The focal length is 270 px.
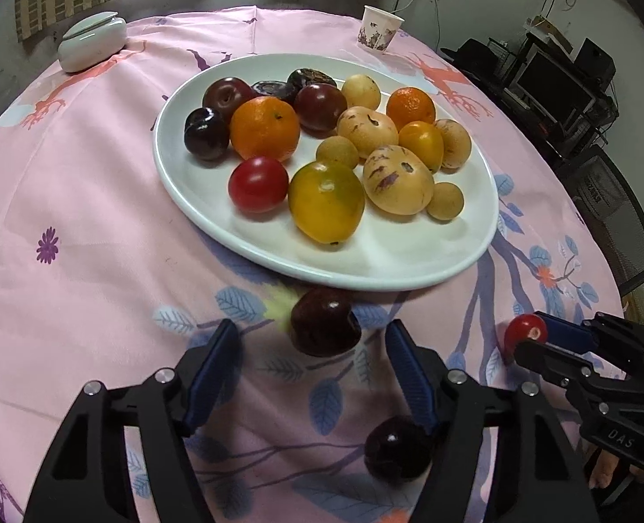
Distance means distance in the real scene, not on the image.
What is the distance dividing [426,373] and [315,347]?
0.05 meters

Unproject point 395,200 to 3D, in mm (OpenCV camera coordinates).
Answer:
(42, -34, 146)

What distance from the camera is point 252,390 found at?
0.353 ft

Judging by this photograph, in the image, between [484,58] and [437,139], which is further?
[484,58]

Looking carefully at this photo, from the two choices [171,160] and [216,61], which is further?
[216,61]

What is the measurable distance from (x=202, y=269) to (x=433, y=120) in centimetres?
21.3

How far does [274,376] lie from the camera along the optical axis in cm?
11.3

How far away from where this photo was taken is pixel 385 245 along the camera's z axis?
155 mm

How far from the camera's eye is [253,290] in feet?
0.43

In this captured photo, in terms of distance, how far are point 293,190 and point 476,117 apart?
337mm

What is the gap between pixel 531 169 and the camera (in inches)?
10.42

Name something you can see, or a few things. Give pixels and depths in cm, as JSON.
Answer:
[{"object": "dark plum", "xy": [325, 322], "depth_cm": 10.7}]

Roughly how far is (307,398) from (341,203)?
3.59 inches

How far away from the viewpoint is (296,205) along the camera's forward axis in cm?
12.4

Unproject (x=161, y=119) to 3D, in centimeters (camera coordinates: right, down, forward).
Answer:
(-10.0, -8.9, 12.9)

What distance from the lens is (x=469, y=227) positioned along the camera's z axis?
0.536 ft

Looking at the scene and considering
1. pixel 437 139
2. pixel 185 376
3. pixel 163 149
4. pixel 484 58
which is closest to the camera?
pixel 185 376

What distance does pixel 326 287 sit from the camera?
116 mm
